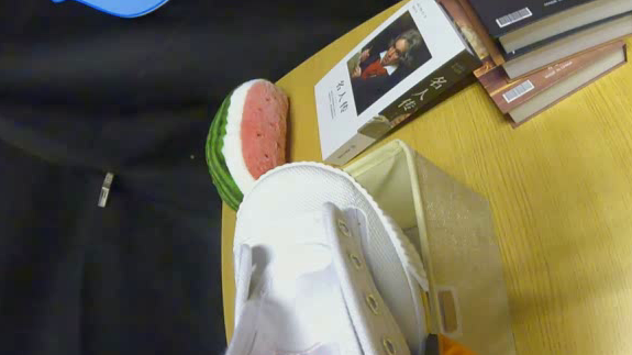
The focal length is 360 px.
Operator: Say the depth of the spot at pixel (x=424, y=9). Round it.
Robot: 0.42 m
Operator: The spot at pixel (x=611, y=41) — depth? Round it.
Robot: 0.25 m
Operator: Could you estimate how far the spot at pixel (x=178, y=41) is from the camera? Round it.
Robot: 0.71 m
